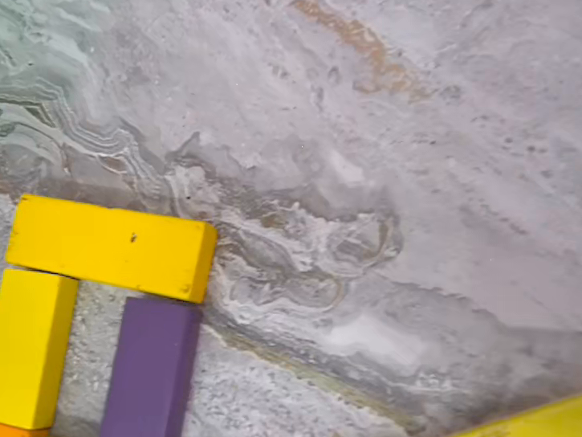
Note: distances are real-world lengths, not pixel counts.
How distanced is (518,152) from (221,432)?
11.8 centimetres

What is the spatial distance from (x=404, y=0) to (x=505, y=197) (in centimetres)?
6.5

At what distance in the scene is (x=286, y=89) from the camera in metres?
0.186

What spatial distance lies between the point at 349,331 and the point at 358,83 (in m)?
0.073

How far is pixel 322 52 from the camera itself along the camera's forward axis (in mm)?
185

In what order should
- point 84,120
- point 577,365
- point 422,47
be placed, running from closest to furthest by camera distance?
point 577,365 < point 422,47 < point 84,120

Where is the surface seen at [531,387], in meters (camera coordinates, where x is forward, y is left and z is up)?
(0.153, -0.065, -0.044)

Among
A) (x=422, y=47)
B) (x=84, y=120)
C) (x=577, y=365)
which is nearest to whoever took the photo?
(x=577, y=365)

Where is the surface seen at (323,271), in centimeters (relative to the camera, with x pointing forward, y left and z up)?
(17.1, -0.9, -1.6)

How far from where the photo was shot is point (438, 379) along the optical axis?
0.513 ft

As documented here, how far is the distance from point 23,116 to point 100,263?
0.215 ft

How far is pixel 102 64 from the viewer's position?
0.199 meters

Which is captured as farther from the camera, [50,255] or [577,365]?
[50,255]

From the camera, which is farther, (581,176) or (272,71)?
(272,71)

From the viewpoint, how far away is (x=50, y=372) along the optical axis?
0.180 m

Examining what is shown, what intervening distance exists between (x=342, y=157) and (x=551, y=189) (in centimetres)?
5.9

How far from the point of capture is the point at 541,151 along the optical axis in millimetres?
160

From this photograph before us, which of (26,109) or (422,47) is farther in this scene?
(26,109)

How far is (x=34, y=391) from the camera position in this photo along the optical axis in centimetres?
17.7

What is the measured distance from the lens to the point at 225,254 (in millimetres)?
179

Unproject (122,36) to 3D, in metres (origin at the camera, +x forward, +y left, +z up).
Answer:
(0.199, 0.062, 0.061)

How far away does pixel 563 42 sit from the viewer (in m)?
0.161

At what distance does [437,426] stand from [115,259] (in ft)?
0.368
